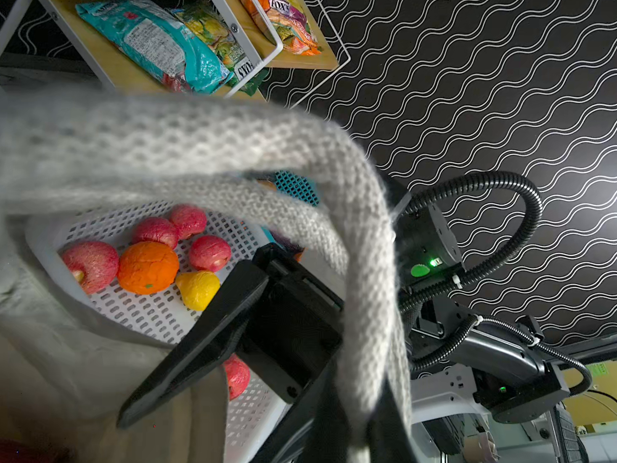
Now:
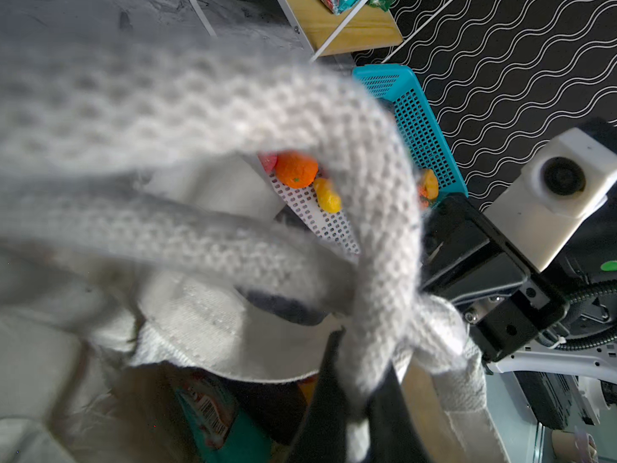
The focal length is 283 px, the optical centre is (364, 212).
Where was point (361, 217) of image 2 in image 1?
moved
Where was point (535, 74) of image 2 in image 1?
[395, 149]
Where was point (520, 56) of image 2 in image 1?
[381, 134]
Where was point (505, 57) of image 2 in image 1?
[370, 134]
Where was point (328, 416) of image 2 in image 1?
on the gripper
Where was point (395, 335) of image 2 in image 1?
moved
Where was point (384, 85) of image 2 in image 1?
hidden
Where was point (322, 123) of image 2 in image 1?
moved
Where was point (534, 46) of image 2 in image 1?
[391, 127]
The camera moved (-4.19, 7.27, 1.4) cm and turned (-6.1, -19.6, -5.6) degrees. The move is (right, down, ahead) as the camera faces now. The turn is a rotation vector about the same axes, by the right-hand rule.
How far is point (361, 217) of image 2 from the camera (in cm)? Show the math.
In image 1: it moved, so can't triangulate
Depth by eye ≈ 5.8 cm
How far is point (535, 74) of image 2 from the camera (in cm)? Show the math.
In image 1: (395, 149)
Lens distortion: small, but non-square pixels can throw off triangulation
Depth by eye ≈ 57.0 cm
